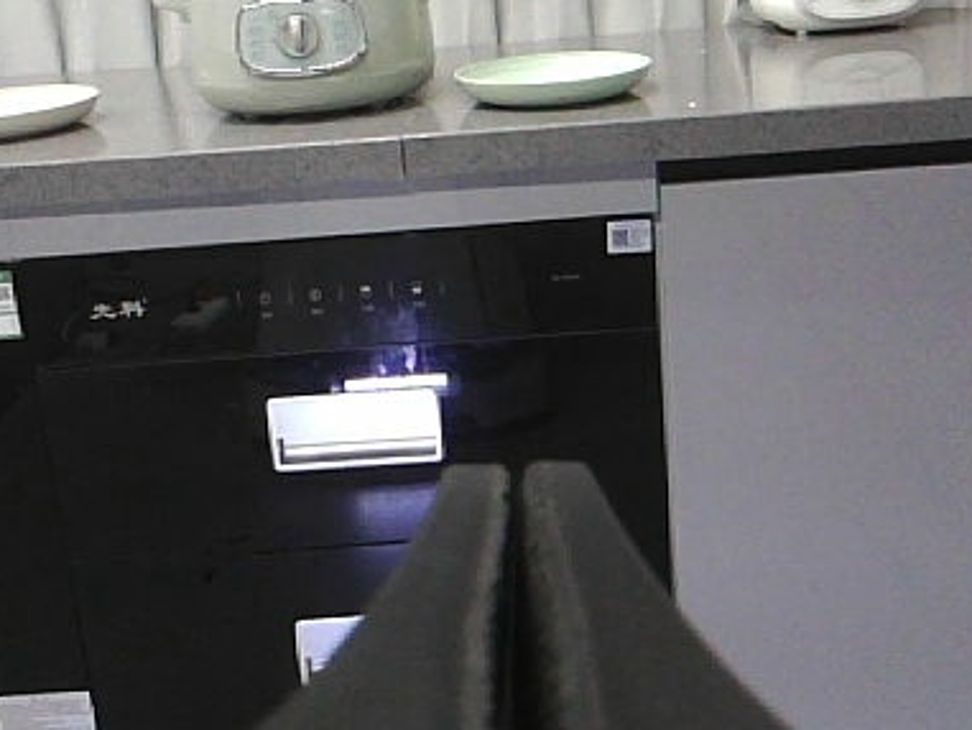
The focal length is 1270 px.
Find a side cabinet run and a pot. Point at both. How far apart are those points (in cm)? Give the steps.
Side cabinet run: at (917, 350), depth ~ 117.8 cm
Pot: at (322, 39), depth ~ 118.0 cm
Difference across the image ~ 62.2 cm
Depth difference = 118.0 - 117.8 = 0.2 cm
Total distance = sqrt(difference across the image**2 + depth difference**2) = sqrt(62.2**2 + 0.2**2) = 62.2 cm
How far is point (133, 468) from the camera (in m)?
1.220
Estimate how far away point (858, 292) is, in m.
1.162
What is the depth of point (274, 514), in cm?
123.4
